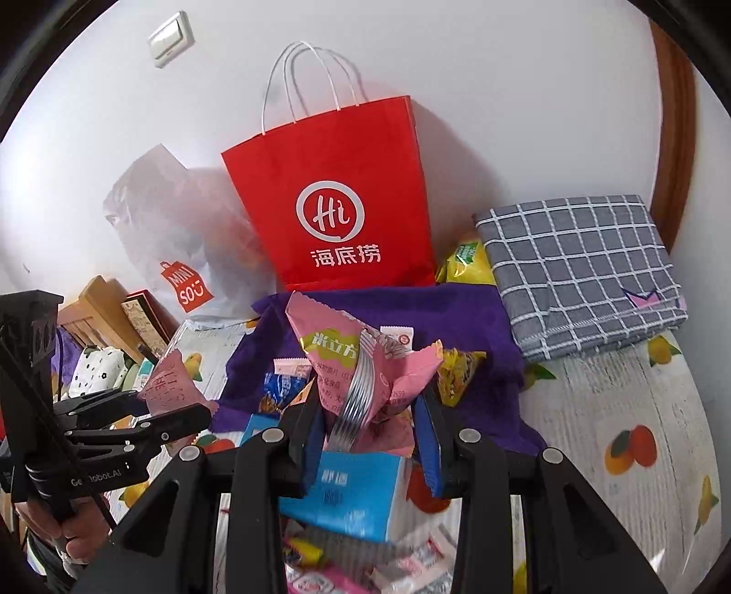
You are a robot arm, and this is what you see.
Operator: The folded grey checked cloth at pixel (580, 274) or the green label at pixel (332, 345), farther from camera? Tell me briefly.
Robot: Looks like the folded grey checked cloth.
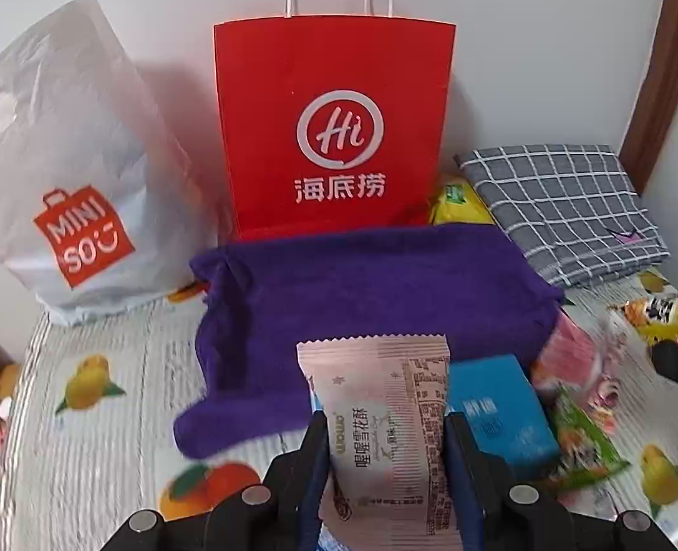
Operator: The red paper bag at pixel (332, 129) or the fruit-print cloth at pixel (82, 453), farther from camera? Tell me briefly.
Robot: Looks like the red paper bag.
